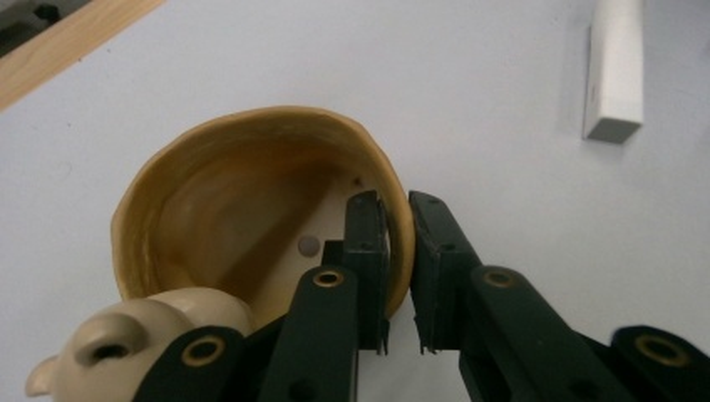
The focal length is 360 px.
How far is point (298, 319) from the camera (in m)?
0.062
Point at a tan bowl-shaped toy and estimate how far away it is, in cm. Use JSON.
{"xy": [253, 208], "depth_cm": 15.7}
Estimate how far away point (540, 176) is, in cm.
17.8
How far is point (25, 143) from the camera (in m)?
0.224
